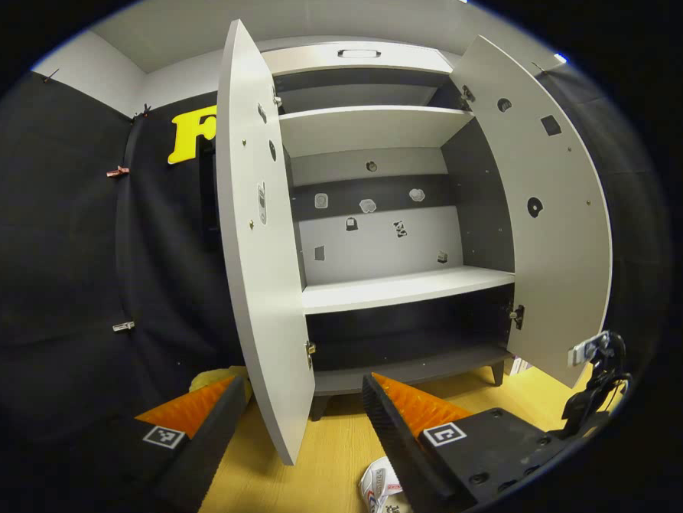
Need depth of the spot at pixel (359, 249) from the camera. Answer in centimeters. About 71.3 cm.
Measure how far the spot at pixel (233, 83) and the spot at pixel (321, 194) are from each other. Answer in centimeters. About 52.1 cm.
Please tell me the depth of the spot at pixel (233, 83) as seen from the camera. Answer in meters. About 0.182 m.
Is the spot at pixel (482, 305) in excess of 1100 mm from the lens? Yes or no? No.
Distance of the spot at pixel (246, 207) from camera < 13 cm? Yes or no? No.
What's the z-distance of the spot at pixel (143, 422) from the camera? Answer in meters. About 0.055 m.
